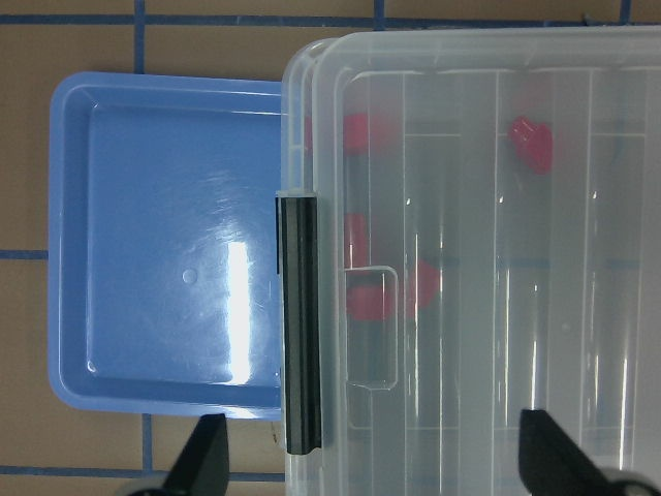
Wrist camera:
The gap between the jaw tips and the lid at (163, 299) is about 14.8 inches.
